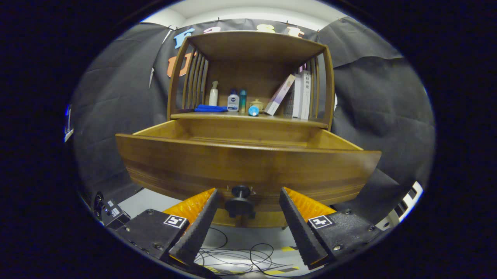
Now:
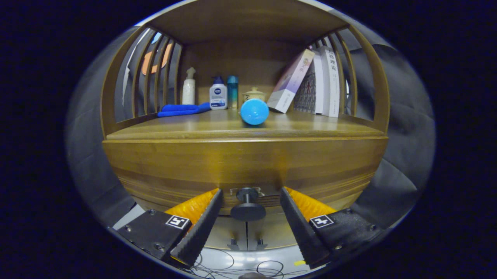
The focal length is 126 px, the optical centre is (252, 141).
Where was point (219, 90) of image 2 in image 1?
[234, 99]
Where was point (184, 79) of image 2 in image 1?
[210, 88]
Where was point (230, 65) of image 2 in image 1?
[242, 81]
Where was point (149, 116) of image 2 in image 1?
[189, 109]
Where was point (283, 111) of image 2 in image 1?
[271, 114]
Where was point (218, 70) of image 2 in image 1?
[233, 84]
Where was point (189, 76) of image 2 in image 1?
[214, 87]
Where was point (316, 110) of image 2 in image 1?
[293, 114]
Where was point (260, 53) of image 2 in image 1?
[263, 74]
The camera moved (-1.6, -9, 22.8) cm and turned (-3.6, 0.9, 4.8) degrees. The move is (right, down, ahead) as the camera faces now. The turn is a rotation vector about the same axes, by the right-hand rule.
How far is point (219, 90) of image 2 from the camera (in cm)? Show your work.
Match in image 1: (234, 99)
Lens distortion: too large to triangulate
Depth ≈ 38.4 cm
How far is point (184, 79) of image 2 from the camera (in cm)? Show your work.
Match in image 1: (210, 88)
Lens distortion: too large to triangulate
Depth ≈ 39.2 cm
